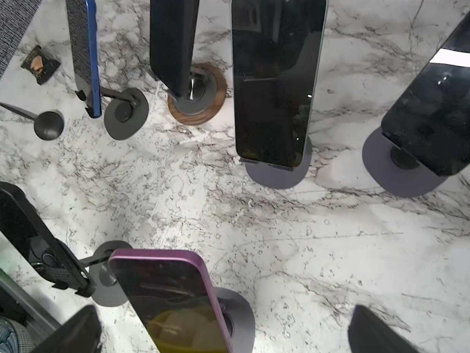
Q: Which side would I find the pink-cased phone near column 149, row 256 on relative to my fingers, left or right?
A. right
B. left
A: B
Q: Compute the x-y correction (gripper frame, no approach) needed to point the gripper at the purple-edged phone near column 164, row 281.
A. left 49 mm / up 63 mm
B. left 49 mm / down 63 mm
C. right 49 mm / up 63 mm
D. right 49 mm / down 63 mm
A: B
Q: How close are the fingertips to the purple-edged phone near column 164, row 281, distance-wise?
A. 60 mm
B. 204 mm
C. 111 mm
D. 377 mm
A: C
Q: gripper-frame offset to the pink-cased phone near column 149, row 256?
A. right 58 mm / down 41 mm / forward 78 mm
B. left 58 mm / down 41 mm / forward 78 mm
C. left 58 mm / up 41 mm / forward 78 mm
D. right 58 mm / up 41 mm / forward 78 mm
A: B
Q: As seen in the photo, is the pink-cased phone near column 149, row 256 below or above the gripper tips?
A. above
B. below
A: A
